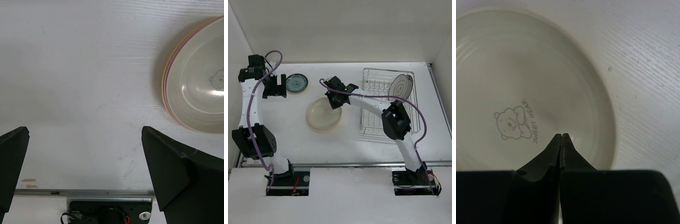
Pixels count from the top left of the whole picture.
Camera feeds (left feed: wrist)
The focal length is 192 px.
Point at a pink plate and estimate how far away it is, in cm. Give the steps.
Pixel: (167, 82)
Edge pixels: (203, 26), (203, 132)
Size in pixels = 132 - 26 = 106 px
True size ~ 17.8 cm
Distance from the camera = focal length * true size / size in pixels = 192 * 17.8 / 106 = 32.2 cm
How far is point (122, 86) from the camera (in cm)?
34.0
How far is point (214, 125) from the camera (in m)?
0.34
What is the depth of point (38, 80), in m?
0.34
